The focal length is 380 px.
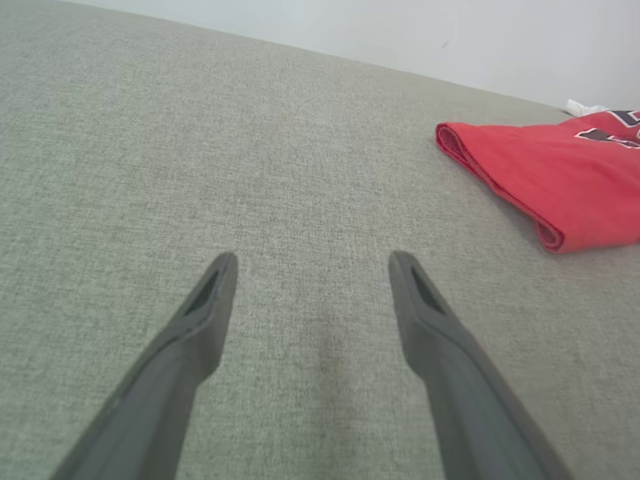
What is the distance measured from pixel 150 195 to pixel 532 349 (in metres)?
0.18

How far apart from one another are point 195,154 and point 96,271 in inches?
3.19

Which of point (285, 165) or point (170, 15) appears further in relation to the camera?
point (170, 15)

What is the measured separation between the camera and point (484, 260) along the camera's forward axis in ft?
0.63

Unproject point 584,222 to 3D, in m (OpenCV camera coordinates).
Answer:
(0.144, -0.010, 0.205)

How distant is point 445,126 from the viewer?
9.77 inches

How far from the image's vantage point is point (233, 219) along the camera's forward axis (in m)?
0.17

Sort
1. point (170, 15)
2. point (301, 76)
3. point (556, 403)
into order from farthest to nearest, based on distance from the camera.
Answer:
1. point (170, 15)
2. point (301, 76)
3. point (556, 403)

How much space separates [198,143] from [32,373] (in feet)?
0.44

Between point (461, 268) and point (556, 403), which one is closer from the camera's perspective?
point (556, 403)

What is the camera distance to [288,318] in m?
0.15

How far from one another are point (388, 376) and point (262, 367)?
0.05 m

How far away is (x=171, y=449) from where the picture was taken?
68 millimetres

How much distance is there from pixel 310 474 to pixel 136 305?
0.08m

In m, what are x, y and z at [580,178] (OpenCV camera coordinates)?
(0.164, -0.039, 0.237)

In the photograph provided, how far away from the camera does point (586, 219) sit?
0.21m

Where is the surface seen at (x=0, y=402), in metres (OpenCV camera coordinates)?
(-0.098, 0.050, 0.107)

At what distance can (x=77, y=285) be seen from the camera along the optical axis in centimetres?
13.5

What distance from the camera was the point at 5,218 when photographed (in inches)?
5.72

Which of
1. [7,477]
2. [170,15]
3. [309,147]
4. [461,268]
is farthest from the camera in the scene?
[170,15]

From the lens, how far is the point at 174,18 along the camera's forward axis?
1.674ft

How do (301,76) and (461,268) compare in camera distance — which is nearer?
(461,268)

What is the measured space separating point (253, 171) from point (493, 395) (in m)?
0.16
